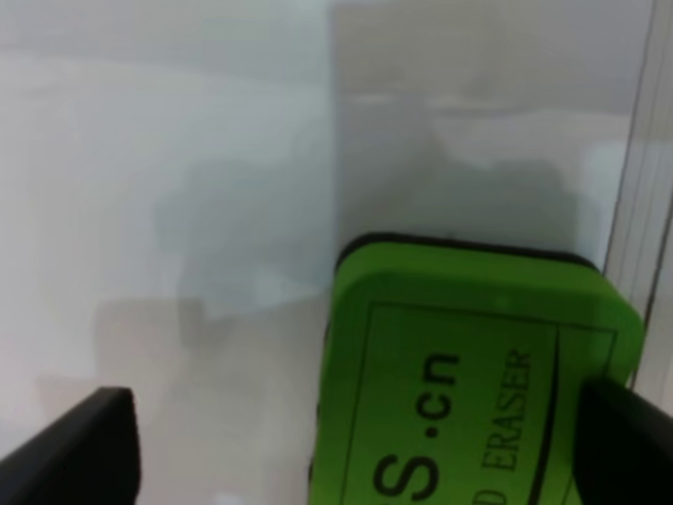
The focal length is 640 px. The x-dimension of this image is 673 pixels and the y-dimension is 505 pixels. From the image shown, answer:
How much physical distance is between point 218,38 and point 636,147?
3.36 inches

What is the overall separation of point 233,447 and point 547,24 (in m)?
0.118

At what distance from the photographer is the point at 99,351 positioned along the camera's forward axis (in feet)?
0.495

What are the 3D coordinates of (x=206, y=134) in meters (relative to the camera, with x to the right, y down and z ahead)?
(-0.027, -0.025, 0.131)

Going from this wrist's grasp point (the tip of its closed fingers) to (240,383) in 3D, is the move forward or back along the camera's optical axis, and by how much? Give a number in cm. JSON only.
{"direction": "forward", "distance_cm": 3.3}

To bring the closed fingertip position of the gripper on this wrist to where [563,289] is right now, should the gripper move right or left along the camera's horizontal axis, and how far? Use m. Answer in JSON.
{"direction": "right", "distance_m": 0.039}

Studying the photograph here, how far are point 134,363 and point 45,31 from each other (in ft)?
0.244

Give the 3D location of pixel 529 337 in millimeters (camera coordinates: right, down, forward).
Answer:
(35, 15, 120)

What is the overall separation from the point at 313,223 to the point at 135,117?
0.042m

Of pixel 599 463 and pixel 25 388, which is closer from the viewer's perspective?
pixel 599 463

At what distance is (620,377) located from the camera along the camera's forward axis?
122 millimetres

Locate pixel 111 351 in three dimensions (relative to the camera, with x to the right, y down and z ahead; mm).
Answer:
(-53, 23, 151)

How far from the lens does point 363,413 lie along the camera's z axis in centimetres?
12.7

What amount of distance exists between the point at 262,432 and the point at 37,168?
79mm

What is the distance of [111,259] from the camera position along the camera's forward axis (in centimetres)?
14.2

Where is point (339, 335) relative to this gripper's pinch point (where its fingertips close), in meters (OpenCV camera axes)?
(-0.002, -0.015, 0.001)

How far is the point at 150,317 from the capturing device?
0.147 metres

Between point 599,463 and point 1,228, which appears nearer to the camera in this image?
point 599,463

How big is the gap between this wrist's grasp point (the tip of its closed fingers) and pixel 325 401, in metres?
0.008

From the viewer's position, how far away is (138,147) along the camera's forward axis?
13.2 cm

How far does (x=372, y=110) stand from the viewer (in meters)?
0.128

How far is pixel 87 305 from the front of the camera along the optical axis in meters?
0.146

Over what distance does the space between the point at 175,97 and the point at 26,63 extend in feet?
0.096

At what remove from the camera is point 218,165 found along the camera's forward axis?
0.133 m
